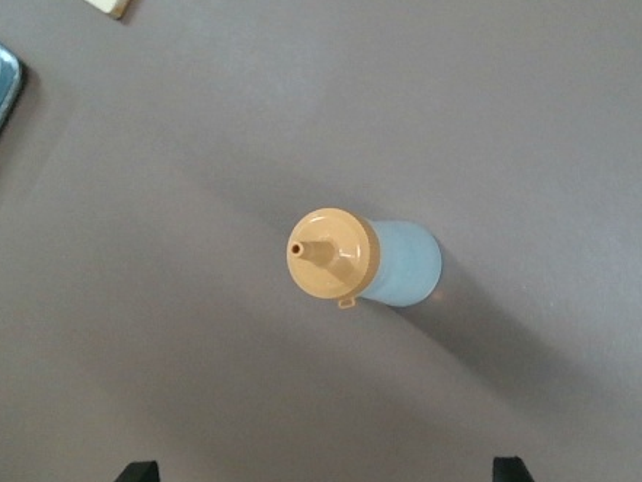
the bottle seen at (x=363, y=261) depth:
32 centimetres
depth to pixel (x=114, y=118):
61 centimetres
sensor-to-pixel (x=67, y=111) distance:
64 centimetres
camera-nearest of pixel (x=345, y=251) and pixel (x=641, y=217):
pixel (x=345, y=251)
pixel (x=254, y=351) depth estimate:
52 centimetres
pixel (x=248, y=382) distance from lens:
52 centimetres
pixel (x=214, y=203) depth:
55 centimetres
